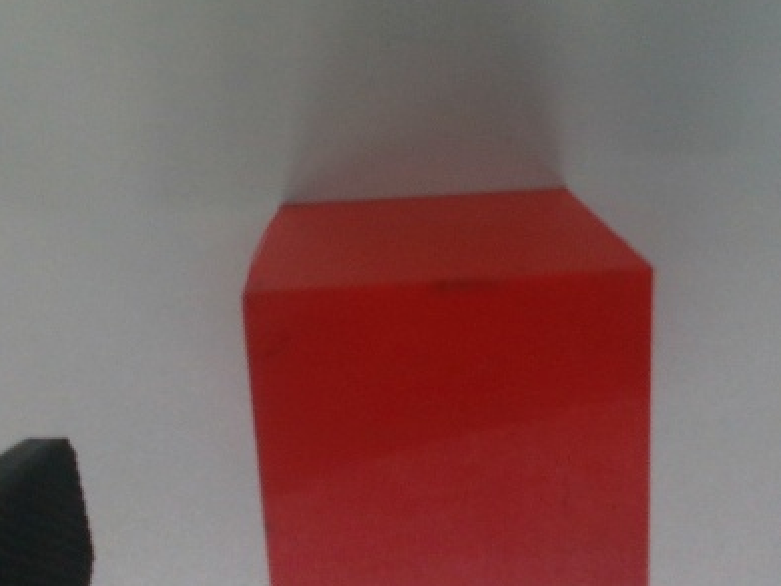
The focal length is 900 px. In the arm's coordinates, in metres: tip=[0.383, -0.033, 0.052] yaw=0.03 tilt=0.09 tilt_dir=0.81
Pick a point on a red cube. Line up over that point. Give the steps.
Red cube: pixel (451, 309)
Going straight down, the gripper lands at: (426, 502)
Gap right in the picture: about 0.003 m
Gap up in the picture: about 0.029 m
Picture right, in the arm's axes = (cos(yaw), sin(yaw)) = (cos(0.03), sin(0.03)) = (1.000, 0.030)
Picture up, in the arm's axes = (-sin(yaw), cos(yaw)) = (-0.030, 1.000)
Move = gap right * picture right + gap up * picture up = 0.003 * (1.000, 0.030) + 0.029 * (-0.030, 1.000) = (0.002, 0.029) m
Target = tip + move = (0.383, -0.033) + (0.002, 0.029) = (0.385, -0.004) m
Distance to move = sqrt(0.002^2 + 0.029^2) = 0.029 m
Lined up before the move (within 0.02 m)? 0.029 >= 0.02, so no
